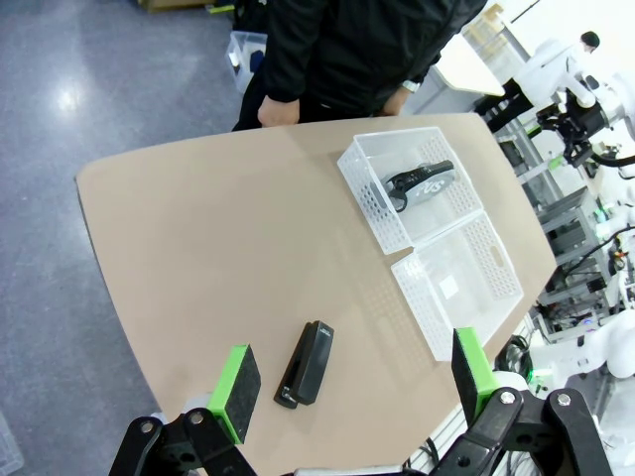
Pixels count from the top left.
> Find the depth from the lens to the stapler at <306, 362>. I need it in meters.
Roughly 0.427 m from the viewpoint.
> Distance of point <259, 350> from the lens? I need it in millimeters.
I'd say 450 mm.
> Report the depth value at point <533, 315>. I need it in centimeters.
Close to 233.3 cm.
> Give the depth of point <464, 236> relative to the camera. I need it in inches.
Looks like 30.5 in.
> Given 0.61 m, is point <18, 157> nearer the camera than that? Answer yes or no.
No
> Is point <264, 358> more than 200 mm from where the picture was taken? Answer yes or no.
Yes
